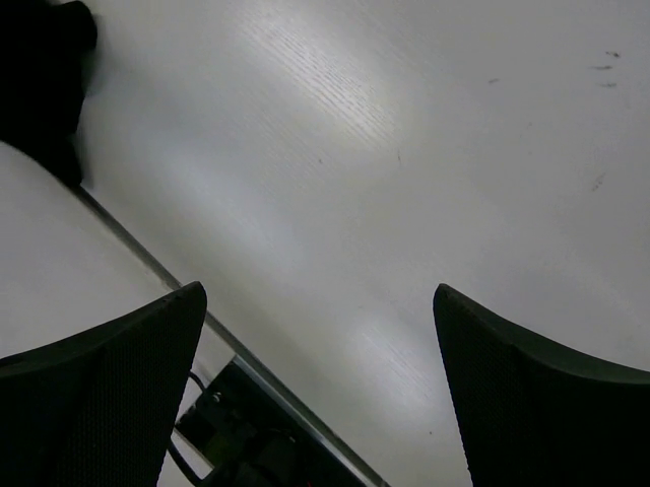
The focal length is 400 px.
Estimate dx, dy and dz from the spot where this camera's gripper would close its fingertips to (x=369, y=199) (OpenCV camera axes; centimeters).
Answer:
(3.8, -5.7, 21.5)

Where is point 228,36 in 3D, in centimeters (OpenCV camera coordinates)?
(-10.0, -19.2, 37.1)

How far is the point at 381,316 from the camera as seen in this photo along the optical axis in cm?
37.6

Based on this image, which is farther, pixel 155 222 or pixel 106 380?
pixel 155 222

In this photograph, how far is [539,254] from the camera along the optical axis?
337 mm

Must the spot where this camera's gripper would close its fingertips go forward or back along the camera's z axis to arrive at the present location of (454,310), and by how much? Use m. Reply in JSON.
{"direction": "back", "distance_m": 0.027}

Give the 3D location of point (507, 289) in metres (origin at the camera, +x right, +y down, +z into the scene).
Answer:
(0.151, 0.043, 0.347)

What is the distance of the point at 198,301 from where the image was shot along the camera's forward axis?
14.1 centimetres

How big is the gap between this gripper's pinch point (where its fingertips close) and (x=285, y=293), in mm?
252

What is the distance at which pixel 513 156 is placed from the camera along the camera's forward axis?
33.1 centimetres

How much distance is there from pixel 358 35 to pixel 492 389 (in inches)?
13.07

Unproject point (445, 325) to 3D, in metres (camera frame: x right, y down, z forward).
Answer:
(0.037, 0.028, 0.131)

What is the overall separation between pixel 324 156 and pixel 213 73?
0.445ft

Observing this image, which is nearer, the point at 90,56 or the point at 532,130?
the point at 532,130

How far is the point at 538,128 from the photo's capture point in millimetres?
324

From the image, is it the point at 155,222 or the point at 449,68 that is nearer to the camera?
the point at 449,68

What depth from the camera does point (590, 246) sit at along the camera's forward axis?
0.327m

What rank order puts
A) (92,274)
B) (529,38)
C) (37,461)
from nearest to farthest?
(37,461), (529,38), (92,274)

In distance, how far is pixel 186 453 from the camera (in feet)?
1.467

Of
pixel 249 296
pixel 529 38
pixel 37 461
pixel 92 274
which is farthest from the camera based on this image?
pixel 92 274

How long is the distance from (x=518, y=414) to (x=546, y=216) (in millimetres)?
294

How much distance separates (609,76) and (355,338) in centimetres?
30.5

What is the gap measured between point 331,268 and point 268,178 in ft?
0.346

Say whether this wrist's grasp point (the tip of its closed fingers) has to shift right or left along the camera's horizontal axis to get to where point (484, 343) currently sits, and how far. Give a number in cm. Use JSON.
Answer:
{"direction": "right", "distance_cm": 4.3}

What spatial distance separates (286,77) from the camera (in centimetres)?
36.5

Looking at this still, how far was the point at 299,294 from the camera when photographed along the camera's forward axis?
1.287ft

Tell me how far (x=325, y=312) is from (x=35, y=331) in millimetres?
362
